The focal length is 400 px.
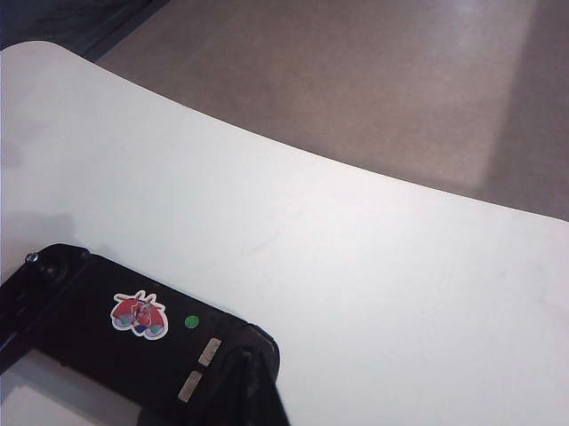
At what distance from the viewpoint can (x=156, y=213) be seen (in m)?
0.384

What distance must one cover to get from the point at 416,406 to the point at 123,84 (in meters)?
0.450

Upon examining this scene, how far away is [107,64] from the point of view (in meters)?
1.718

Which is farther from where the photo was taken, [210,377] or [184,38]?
[184,38]

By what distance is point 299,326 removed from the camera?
32.9 cm

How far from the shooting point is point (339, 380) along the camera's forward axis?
307mm

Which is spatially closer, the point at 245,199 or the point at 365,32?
the point at 245,199

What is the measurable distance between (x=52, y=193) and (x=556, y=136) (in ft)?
5.651

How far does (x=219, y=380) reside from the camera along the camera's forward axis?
0.886 ft

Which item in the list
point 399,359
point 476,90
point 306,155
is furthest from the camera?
point 476,90

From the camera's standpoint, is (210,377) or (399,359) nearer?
(210,377)

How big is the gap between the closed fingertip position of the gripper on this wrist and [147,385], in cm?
21.4

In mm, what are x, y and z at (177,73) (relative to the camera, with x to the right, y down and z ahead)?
(-470, -581, 1700)

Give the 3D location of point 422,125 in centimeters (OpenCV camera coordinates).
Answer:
(51.3, -33.3, 156.3)

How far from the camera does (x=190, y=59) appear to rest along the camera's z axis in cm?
175.0

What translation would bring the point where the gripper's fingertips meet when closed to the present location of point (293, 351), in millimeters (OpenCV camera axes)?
(12, 73, 222)

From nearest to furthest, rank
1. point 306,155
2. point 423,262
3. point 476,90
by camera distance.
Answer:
1. point 423,262
2. point 306,155
3. point 476,90

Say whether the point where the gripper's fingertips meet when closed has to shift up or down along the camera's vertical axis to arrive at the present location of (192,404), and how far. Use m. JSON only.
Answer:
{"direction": "down", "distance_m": 0.089}

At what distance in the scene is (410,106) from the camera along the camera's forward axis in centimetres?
162.3

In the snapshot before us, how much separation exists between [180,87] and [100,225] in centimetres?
140.4

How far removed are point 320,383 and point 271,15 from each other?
1955mm

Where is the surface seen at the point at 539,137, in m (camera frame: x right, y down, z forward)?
(0.948, -0.284, 1.542)

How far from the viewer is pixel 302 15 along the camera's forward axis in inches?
76.57

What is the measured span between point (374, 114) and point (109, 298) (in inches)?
56.67

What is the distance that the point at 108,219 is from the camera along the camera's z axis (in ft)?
1.242

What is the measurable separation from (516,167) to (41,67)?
1473 mm

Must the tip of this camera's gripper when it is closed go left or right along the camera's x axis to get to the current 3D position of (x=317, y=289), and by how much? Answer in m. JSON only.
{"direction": "right", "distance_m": 0.033}
